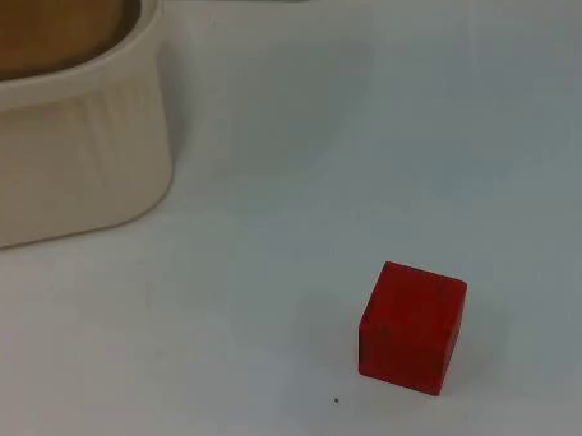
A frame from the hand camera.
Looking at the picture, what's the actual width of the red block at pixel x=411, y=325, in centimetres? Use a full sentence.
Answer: The red block at pixel x=411, y=325 is roughly 5.1 centimetres across.
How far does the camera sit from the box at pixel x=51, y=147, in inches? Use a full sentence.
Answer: From the lens, the box at pixel x=51, y=147 is about 17.9 inches away.
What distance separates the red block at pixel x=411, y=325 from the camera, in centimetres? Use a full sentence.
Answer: The distance between the lens and the red block at pixel x=411, y=325 is 41.0 centimetres.
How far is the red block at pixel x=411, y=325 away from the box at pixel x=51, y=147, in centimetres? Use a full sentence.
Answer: distance from the red block at pixel x=411, y=325 to the box at pixel x=51, y=147 is roughly 23.4 centimetres
